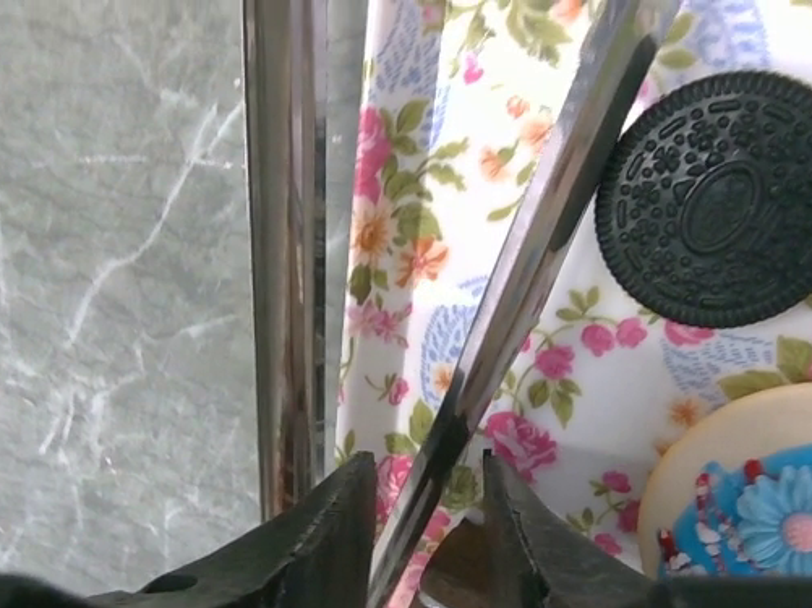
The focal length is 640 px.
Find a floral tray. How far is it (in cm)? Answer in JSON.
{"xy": [610, 381], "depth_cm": 14.7}
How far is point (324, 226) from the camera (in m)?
0.162
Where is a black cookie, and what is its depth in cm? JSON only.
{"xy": [728, 209], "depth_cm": 11.5}
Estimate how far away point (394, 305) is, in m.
0.161
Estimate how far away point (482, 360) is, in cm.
14.2
